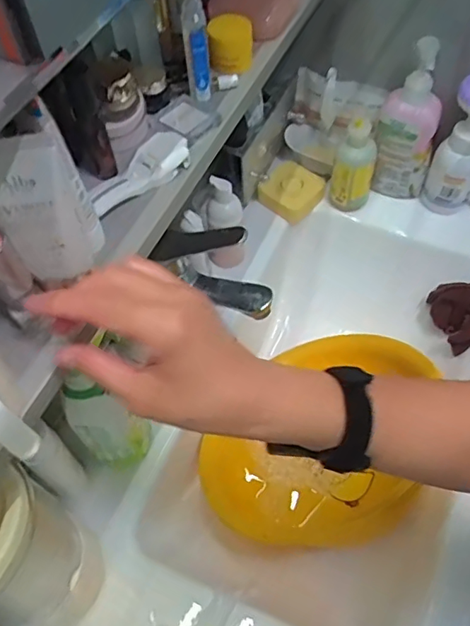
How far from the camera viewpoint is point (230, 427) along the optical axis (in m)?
0.320

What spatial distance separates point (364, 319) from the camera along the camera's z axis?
0.853 metres

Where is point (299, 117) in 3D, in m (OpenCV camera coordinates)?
(0.103, -0.311, 0.880)

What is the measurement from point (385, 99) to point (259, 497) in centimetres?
59.6

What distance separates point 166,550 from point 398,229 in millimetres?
577

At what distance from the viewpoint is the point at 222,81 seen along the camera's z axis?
490mm

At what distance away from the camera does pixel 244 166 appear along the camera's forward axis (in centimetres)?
77.7

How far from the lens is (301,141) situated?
2.931ft

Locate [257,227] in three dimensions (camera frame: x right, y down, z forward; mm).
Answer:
(35, -128, 826)

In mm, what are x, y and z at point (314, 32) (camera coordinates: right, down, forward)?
(122, -426, 846)

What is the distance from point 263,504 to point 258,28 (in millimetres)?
543

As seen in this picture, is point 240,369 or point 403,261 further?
point 403,261

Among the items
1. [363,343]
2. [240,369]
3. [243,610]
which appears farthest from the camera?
[363,343]

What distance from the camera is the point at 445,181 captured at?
781 millimetres

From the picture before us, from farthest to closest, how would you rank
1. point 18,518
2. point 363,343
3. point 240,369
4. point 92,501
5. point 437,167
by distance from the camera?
1. point 437,167
2. point 363,343
3. point 92,501
4. point 18,518
5. point 240,369

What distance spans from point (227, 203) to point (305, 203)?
0.172 m

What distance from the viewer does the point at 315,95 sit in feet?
2.723

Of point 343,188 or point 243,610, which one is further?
point 343,188

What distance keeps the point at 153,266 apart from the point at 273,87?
2.035ft

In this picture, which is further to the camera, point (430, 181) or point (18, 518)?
point (430, 181)

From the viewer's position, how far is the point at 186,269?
60.2cm

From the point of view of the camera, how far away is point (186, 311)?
11.94 inches

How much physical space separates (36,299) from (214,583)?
15.99 inches
